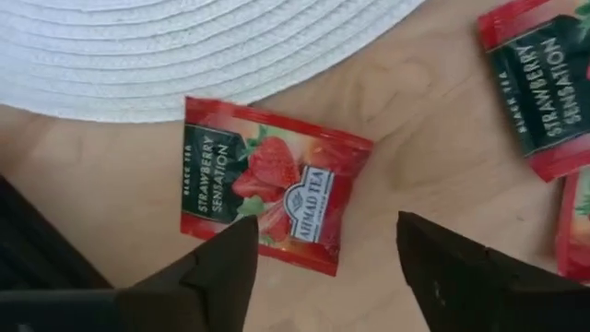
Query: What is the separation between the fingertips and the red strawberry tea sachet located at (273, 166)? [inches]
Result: 1.2
